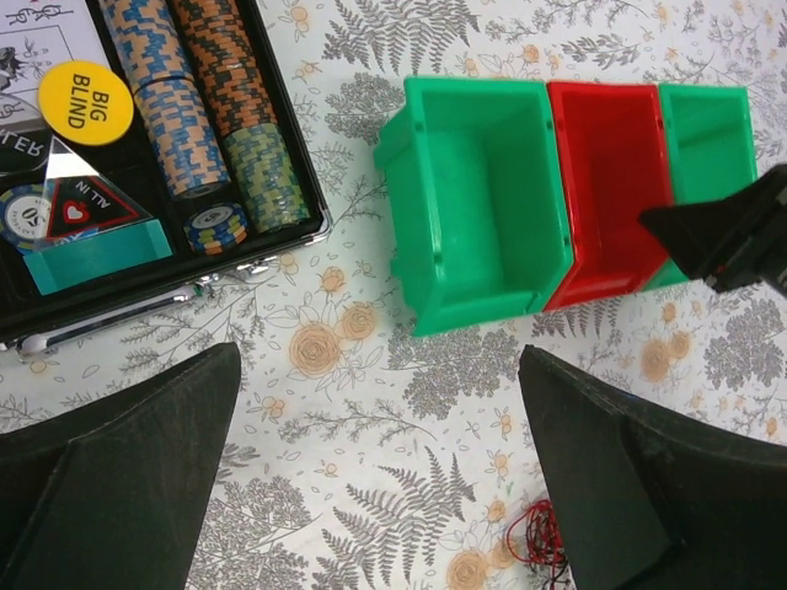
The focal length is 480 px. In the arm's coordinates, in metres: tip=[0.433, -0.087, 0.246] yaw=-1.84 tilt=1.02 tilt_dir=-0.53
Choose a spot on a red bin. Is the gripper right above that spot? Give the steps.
Red bin: at (608, 123)
Spot straight below the gripper: (263, 348)
Offset right in the image ≈ 0.295 m
Offset up in the image ≈ 0.207 m
Image right, in the arm's axes = (cos(yaw), sin(yaw)) = (cos(-1.84), sin(-1.84)) = (-0.266, -0.964)
Image up, in the arm's axes = (-sin(yaw), cos(yaw)) = (0.964, -0.266)
Move = offset right × image right + offset up × image up = 0.295 × (-0.266, -0.964) + 0.207 × (0.964, -0.266) = (0.121, -0.339) m
New position = tip + move = (0.433, -0.087) + (0.121, -0.339) = (0.554, -0.426) m
Distance to move = √(0.121² + (-0.339)²) = 0.360 m
Lined up (within 0.02 m)? 0.360 ≥ 0.02, so no
